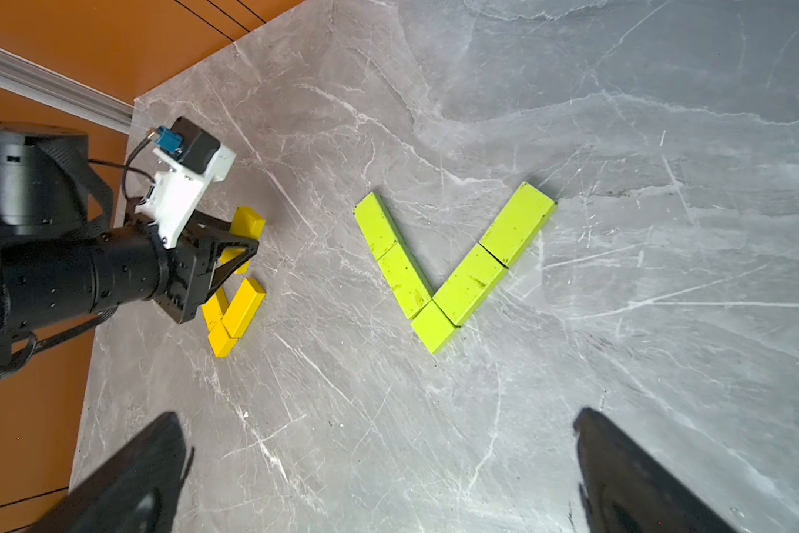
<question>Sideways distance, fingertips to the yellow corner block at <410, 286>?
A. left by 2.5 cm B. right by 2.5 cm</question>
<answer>B. right by 2.5 cm</answer>
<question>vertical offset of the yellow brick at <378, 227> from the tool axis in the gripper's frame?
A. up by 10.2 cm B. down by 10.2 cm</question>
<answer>B. down by 10.2 cm</answer>
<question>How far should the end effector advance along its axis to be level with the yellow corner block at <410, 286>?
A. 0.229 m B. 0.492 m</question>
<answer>A. 0.229 m</answer>
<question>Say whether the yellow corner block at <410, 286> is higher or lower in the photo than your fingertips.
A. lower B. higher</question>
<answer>B. higher</answer>
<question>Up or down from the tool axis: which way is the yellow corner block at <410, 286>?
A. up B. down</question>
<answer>B. down</answer>
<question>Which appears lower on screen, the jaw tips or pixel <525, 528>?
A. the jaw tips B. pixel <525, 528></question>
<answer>B. pixel <525, 528></answer>
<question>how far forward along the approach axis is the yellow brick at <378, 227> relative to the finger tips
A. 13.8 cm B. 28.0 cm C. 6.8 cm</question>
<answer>B. 28.0 cm</answer>
